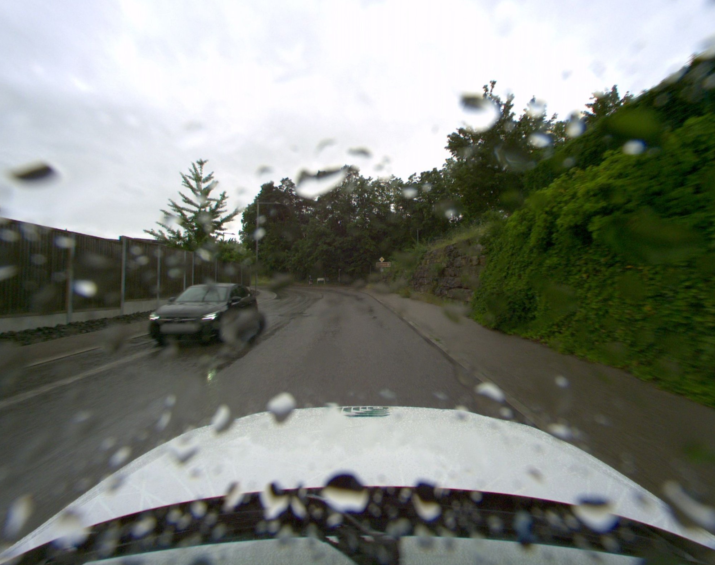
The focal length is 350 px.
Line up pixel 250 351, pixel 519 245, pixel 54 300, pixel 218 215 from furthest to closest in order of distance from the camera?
pixel 218 215, pixel 54 300, pixel 519 245, pixel 250 351

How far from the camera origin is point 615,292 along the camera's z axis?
5.79 meters

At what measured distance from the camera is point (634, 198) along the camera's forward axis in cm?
528

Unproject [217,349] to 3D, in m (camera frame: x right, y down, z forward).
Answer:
(-3.51, 1.66, 8.76)

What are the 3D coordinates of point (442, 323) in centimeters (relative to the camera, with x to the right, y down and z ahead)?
(251, 119, 1037)

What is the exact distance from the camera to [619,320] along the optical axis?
5.56 m

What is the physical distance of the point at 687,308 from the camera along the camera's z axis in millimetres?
4494

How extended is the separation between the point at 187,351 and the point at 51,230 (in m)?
5.93

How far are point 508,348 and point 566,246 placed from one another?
8.47 ft

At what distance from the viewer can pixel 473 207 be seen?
2482 cm

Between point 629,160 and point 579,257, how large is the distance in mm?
2143

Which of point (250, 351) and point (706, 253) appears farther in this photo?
point (250, 351)

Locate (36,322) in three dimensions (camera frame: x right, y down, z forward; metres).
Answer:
(-8.94, 1.10, 9.69)

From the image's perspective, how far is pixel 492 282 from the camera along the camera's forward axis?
10838mm

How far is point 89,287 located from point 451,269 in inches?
574

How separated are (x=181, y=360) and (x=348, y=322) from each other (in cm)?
540

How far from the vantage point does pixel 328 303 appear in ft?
67.3

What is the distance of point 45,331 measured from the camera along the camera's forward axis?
9.33 m

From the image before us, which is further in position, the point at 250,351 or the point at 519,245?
the point at 519,245

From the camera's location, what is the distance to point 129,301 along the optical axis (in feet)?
44.8

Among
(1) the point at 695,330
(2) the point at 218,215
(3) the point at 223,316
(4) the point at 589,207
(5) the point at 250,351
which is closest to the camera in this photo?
(1) the point at 695,330

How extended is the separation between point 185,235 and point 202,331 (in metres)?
15.9

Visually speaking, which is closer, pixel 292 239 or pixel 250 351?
pixel 250 351
